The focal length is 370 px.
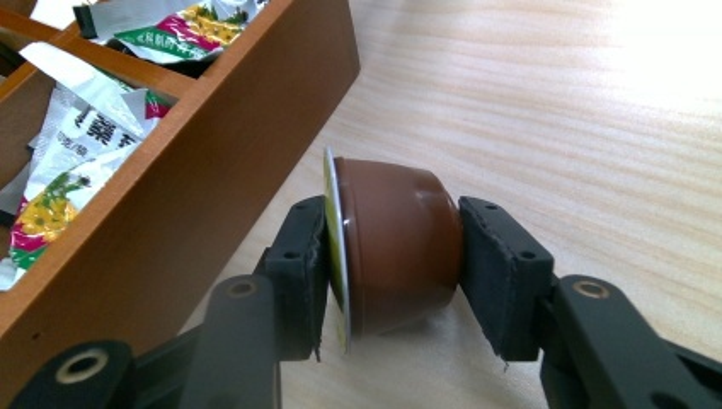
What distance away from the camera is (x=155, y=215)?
0.311 feet

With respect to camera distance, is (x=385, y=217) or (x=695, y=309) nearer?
(x=385, y=217)

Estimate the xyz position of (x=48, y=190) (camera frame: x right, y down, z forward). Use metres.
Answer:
(-0.083, -0.004, 0.098)

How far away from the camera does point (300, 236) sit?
7.9 cm

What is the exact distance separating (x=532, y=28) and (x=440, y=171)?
0.271 ft

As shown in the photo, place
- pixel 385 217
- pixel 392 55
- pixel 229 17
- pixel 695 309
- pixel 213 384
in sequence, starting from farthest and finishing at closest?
pixel 392 55
pixel 229 17
pixel 695 309
pixel 385 217
pixel 213 384

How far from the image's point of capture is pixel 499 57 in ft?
0.506

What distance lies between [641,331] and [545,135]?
0.094 m

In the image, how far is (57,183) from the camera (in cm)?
9.8

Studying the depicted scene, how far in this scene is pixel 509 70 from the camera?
15.0 cm

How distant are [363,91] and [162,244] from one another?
9.9 cm

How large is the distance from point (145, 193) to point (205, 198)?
2.0cm

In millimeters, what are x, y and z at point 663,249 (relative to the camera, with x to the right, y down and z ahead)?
(91, 14, 111)

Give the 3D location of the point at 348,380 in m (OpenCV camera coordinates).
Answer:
(-0.004, 0.052, 0.108)

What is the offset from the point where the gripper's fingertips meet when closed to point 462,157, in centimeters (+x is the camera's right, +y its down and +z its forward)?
(2.8, -2.4, 2.3)

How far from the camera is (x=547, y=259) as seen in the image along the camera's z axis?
0.222ft

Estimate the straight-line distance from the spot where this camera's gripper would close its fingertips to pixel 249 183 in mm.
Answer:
49

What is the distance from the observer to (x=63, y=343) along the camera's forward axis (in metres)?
0.086

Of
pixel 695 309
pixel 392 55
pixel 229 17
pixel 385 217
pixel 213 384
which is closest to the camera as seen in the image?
pixel 213 384

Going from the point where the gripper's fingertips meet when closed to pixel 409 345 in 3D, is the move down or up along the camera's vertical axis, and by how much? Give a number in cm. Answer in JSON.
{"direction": "down", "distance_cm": 3.5}

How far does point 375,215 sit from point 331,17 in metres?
0.083

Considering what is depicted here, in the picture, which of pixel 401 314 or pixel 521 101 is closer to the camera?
pixel 401 314

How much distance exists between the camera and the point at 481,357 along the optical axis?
105 millimetres

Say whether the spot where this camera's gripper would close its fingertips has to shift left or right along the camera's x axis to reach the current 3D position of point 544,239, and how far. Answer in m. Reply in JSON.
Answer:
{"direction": "right", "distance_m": 0.050}

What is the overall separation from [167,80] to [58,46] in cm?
4.8

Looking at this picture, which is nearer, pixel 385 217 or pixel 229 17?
pixel 385 217

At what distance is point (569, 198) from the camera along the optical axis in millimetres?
122
